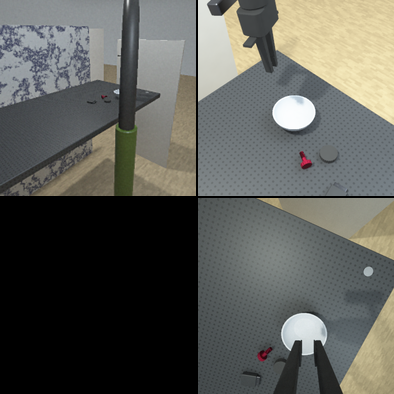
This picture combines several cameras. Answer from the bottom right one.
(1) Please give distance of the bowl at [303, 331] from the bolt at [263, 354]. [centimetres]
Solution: ~11 cm.
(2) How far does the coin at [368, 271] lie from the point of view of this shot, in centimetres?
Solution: ~25 cm.
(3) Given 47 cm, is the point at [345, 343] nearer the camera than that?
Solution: Yes.
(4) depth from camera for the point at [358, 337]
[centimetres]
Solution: ~28 cm.
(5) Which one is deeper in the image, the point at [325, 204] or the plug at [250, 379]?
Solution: The point at [325, 204].
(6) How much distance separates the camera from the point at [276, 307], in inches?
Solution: ~11 in.
